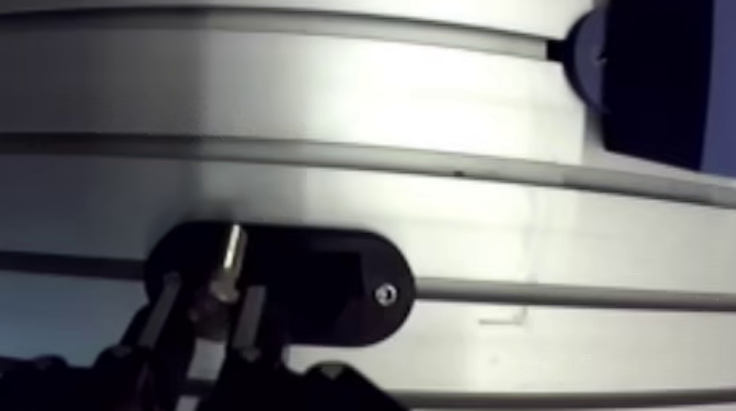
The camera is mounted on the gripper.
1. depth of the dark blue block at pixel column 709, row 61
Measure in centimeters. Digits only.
16.9
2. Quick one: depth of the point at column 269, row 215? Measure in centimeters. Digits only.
23.5
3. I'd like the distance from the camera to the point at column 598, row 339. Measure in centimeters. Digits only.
25.6
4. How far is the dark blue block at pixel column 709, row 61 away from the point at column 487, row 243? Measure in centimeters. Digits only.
11.4
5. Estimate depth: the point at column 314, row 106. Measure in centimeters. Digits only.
22.9
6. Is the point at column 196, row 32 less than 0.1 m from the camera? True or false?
false
